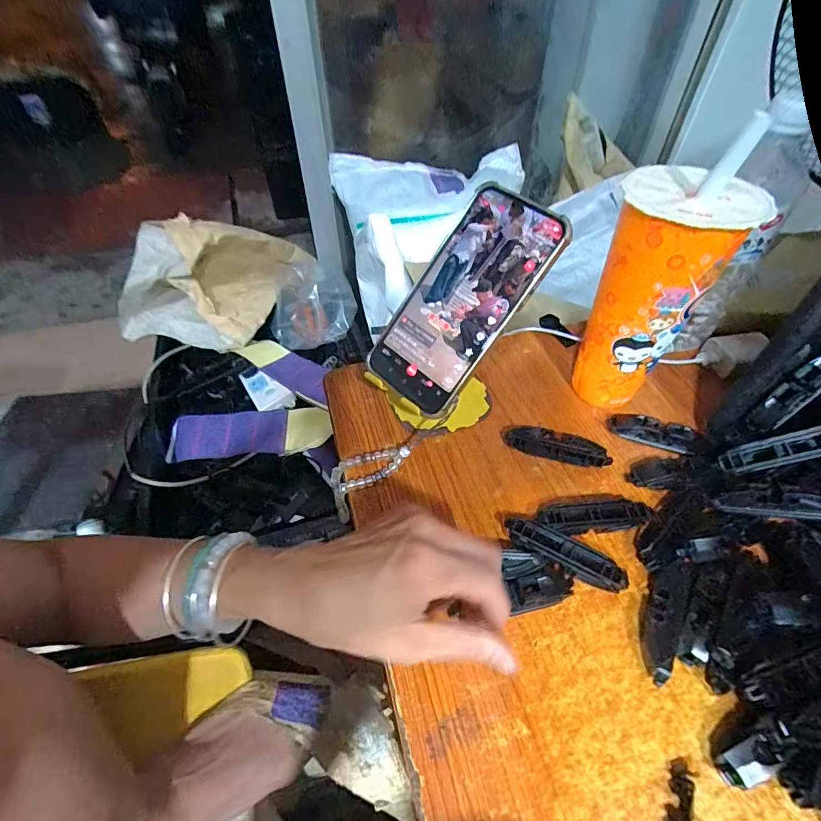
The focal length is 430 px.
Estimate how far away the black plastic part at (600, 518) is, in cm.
31.3
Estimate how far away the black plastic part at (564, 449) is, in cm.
35.8
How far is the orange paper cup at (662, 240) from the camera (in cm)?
34.1
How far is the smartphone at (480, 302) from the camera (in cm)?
32.5
